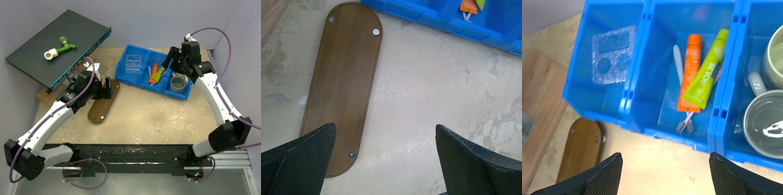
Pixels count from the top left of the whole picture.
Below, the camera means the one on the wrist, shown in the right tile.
Q: Give the straight-line distance between the pale toothbrush near (678, 63) and the tool tip. Use cm.
A: 29.8
Q: Which is closer to the manipulator's fingertips, the grey mug near (779, 123) or the blue bin near (732, 69)?
A: blue bin
Q: whats the distance gripper tips -> the lime-green tube near (706, 73)
Use cm.
A: 25.1
Q: Must the jaws be moved left so they line up with the pink toothbrush near (684, 124)?
A: no
Q: How far is the fingertip position from the orange tube near (690, 68)? Use cm.
A: 26.7
Q: What's the remaining forward stroke to the pink toothbrush near (684, 124)? Use cm.
A: 18.2
